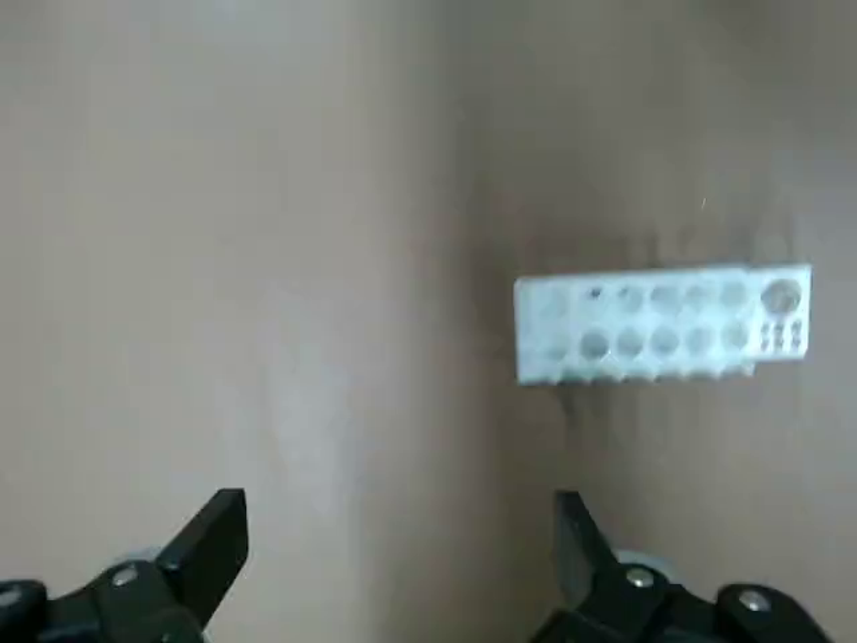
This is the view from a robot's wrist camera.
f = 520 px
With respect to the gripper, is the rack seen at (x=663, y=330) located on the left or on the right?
right

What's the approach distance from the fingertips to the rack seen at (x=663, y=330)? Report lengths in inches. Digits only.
10.3

